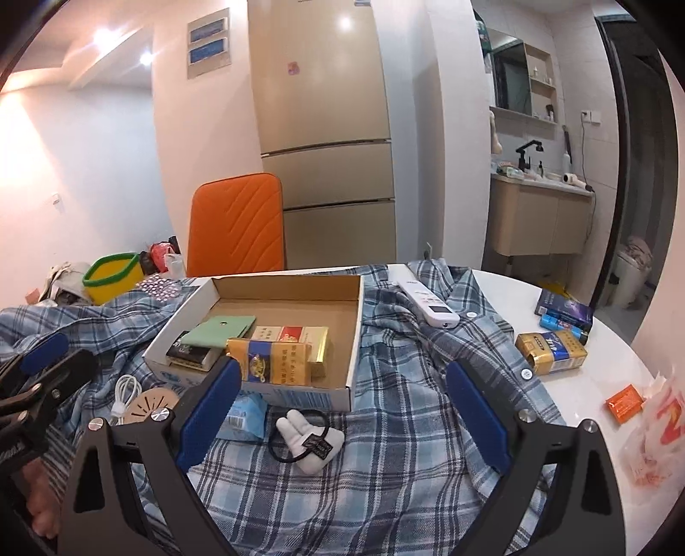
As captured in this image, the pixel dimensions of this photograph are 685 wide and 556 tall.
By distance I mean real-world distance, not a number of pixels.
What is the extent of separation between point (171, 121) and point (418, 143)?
1609 millimetres

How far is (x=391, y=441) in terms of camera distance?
0.181 metres

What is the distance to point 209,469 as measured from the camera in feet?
0.537

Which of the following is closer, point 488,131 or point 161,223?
point 488,131

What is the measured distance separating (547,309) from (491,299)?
0.304 feet

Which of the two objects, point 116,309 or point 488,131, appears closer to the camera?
point 116,309

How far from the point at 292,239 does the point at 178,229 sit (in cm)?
111.5

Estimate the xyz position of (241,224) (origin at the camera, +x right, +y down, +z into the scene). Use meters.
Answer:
(-0.262, -0.162, 0.645)

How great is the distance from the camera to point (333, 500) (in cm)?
14.2

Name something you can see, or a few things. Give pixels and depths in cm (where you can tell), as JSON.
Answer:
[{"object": "white plush hair tie", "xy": [308, 436]}, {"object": "open cardboard box", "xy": [355, 342], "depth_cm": 24.0}, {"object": "gold pack", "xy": [552, 350], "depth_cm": 21.0}, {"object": "white remote", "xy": [428, 303], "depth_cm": 30.4}]

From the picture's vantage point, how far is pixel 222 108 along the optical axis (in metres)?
1.225

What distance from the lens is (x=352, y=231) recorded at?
109.9 centimetres

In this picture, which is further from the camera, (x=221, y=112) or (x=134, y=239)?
(x=134, y=239)

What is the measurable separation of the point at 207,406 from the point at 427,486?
0.158 metres

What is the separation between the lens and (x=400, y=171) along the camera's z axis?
147.2 centimetres

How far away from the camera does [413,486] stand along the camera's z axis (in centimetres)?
14.1

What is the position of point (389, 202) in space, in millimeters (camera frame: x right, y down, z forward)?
(199, -347, 1038)

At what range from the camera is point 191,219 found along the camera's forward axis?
0.704 m
